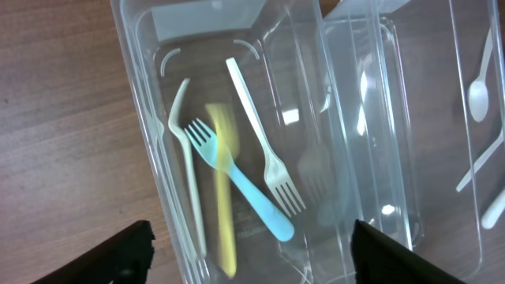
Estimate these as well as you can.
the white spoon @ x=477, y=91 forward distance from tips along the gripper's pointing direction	10.4 in
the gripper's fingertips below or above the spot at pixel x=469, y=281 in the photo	above
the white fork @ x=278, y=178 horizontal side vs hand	right
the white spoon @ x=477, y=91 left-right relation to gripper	right
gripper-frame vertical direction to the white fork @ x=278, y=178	down
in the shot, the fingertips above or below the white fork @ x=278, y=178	below
